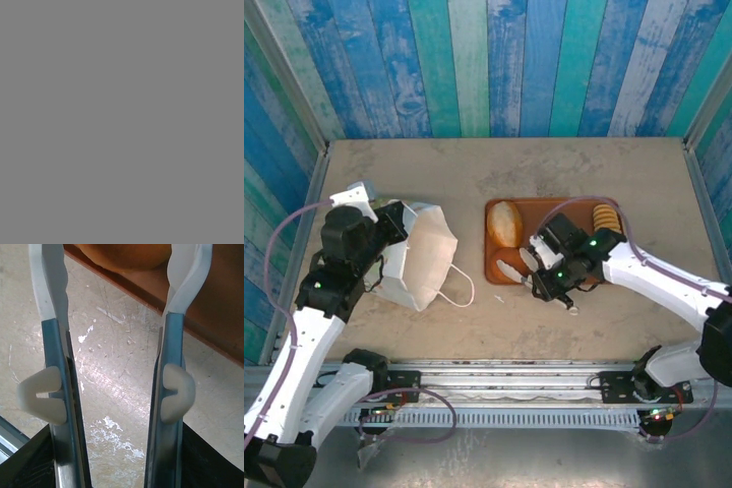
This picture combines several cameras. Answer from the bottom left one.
> What's the left-right and up-down distance between where the gripper is pointing and the round bun at (123,244)?
Right by 0.4 centimeters; up by 7.3 centimeters
> tcp to the round bun at (123,244) along the approach axis, how far
7.1 centimeters
